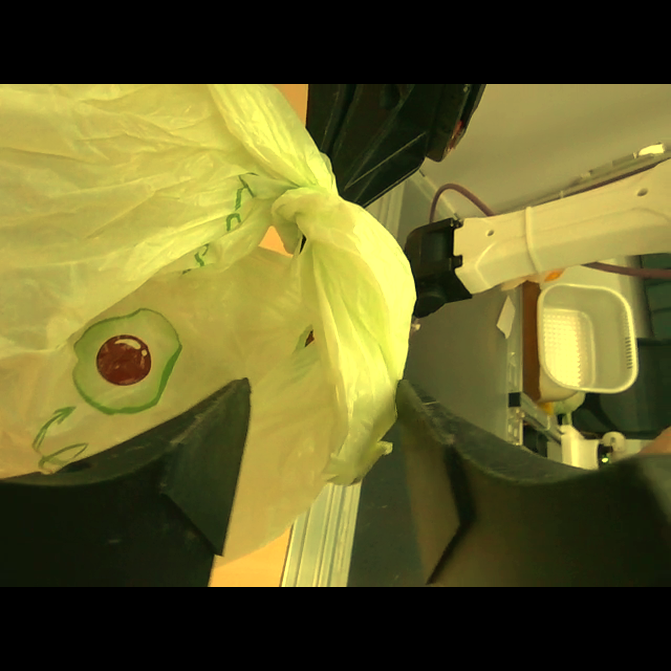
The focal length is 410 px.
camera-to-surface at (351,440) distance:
13.8 cm
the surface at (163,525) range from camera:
7.5 cm
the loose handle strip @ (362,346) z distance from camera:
14.1 cm
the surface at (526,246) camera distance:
37.0 cm
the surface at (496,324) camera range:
87.3 cm
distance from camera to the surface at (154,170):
15.0 cm
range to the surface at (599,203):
34.1 cm
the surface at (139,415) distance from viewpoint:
18.8 cm
